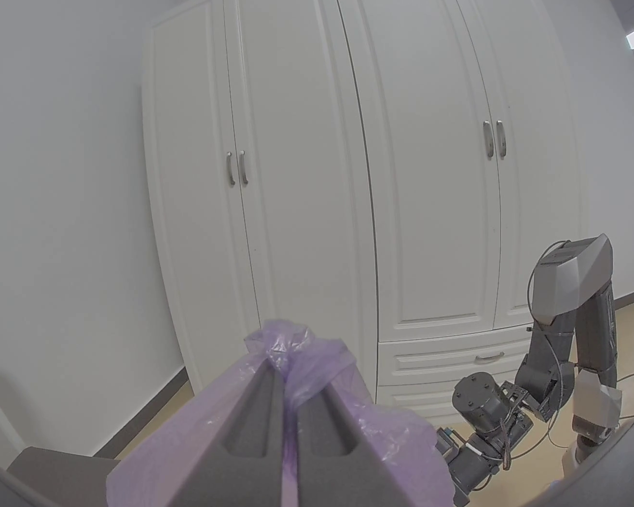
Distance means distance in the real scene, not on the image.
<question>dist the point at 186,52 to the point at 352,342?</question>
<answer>approximately 46.5 in</answer>
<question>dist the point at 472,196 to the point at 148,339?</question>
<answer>approximately 55.7 in</answer>
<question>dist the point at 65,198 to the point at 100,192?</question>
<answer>approximately 6.7 in</answer>
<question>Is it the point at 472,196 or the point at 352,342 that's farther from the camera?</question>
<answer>the point at 352,342</answer>
